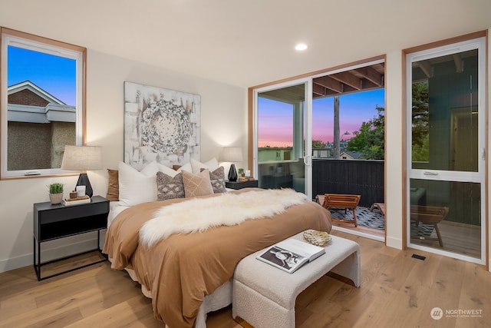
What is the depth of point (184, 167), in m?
3.600
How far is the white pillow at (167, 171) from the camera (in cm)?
329.7
